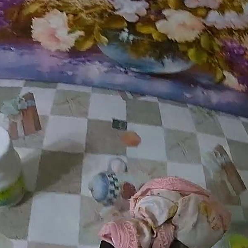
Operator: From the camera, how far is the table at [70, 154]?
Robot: The table at [70, 154] sits about 35.5 cm away.
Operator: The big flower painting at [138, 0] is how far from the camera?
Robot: 37.7 cm.
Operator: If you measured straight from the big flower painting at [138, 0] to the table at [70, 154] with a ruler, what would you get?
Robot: approx 26.1 cm
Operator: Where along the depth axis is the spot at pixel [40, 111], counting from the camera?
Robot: Depth: 39.8 cm.
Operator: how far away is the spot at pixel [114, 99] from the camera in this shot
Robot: About 44.8 cm.
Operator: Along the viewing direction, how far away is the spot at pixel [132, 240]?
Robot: It's about 9.9 cm away.
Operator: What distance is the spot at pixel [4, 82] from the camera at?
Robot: I'd estimate 43.2 cm.
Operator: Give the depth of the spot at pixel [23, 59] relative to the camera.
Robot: It's about 42.0 cm away.
